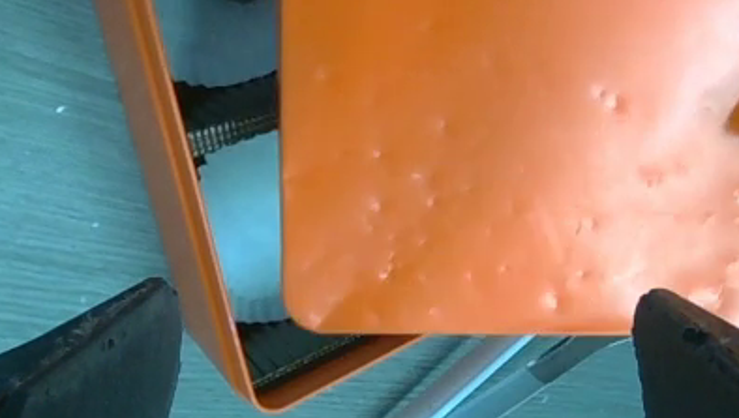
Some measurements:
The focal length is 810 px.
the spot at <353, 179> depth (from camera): 24 cm
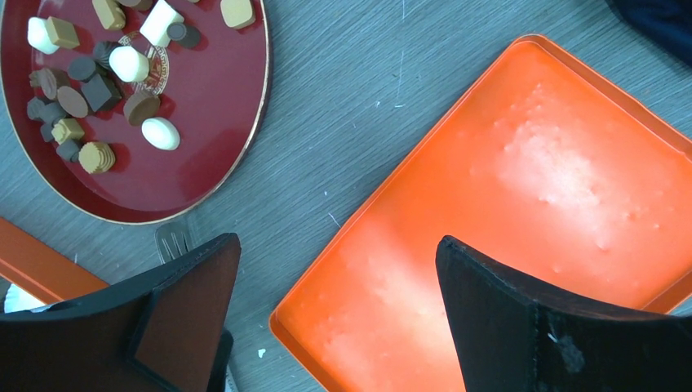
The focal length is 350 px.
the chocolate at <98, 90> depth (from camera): 33 cm
